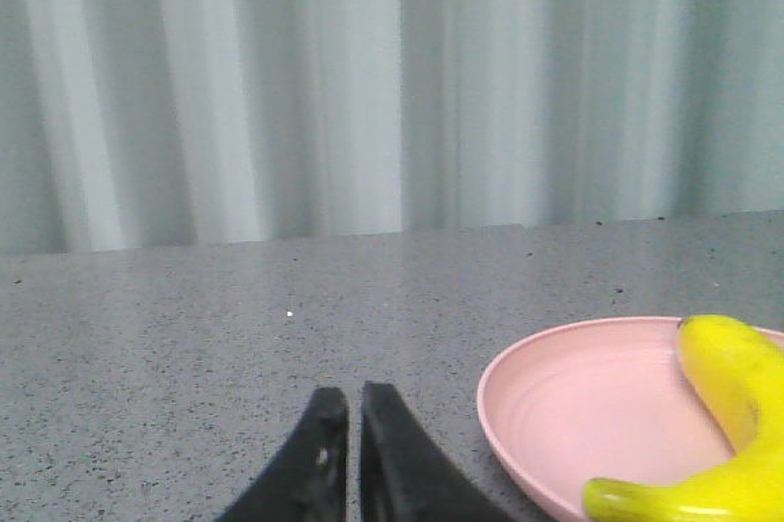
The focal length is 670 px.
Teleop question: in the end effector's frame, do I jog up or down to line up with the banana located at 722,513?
It's down in the gripper's frame.
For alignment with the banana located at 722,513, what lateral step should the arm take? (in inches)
4.9 inches right, roughly.
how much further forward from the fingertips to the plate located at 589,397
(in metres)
0.222 metres along the approach axis.
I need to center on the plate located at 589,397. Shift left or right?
The answer is right.
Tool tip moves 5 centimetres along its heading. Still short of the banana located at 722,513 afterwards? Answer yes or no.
Yes.
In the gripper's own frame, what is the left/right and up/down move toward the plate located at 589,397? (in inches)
Move the gripper 5.3 inches right and 4.7 inches down.
